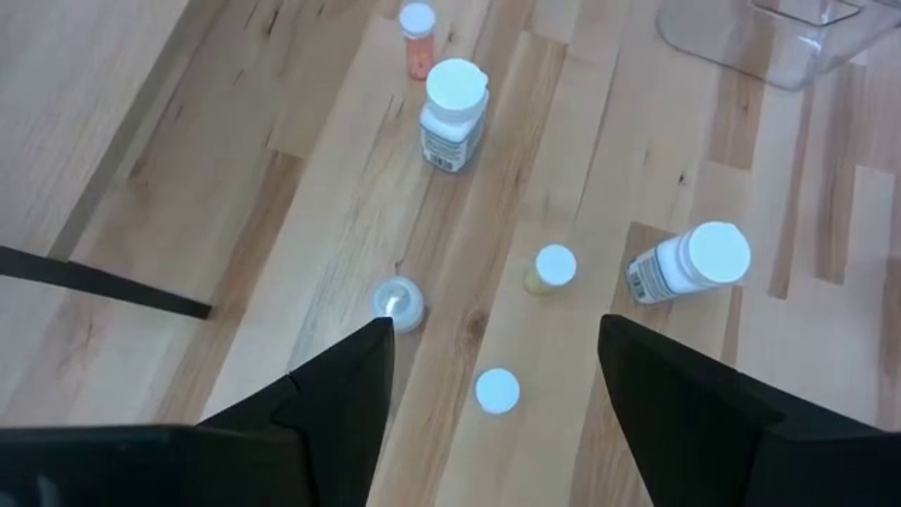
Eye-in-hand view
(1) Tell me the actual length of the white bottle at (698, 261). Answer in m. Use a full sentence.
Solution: At full length, the white bottle at (698, 261) measures close to 0.084 m.
